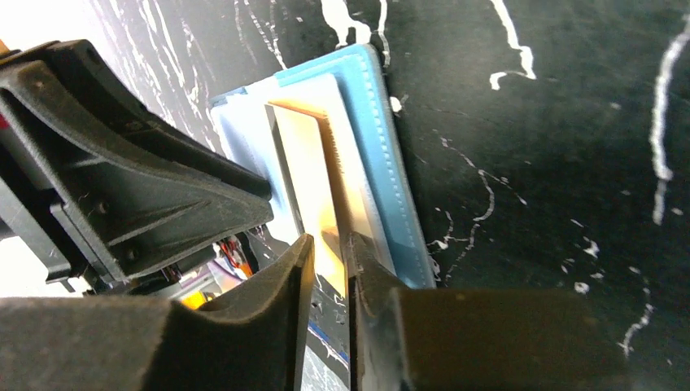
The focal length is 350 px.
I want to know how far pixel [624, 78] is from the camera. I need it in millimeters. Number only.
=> 64
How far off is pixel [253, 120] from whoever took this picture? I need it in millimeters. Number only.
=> 179
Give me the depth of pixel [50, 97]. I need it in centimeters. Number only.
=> 12.9
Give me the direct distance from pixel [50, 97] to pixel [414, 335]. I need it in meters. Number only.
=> 0.157
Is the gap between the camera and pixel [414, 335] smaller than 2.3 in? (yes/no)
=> Yes.
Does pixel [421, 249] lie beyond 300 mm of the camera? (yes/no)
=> No.
